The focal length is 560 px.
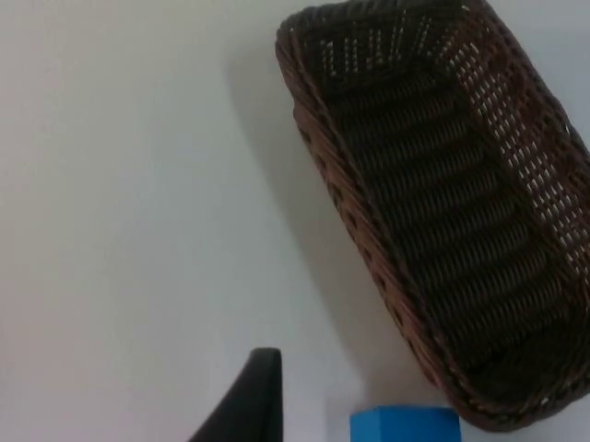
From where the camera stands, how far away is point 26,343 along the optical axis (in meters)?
0.331

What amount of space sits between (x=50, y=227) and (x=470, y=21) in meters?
0.350

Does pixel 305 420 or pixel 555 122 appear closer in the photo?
pixel 305 420

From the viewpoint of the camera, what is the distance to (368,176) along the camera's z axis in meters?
0.424

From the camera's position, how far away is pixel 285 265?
0.391 meters

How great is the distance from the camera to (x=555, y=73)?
540mm

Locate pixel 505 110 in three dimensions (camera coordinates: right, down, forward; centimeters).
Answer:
(16.1, -9.4, 44.4)

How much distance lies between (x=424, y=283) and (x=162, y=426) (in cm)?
19.6

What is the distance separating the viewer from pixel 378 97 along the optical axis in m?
0.458

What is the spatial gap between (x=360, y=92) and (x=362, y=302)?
6.78 inches

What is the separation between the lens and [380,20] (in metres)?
0.438

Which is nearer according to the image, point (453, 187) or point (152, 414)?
point (152, 414)

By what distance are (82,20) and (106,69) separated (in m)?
0.048

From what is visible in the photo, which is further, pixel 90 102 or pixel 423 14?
pixel 423 14

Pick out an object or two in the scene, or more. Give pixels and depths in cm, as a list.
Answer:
- basket (344, 189): 37.2 cm
- big blue cube (404, 426): 31.6 cm

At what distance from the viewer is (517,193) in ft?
1.472

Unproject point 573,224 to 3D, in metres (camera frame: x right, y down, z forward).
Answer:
(0.205, -0.005, 0.425)

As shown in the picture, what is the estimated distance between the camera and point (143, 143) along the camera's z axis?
0.402 m
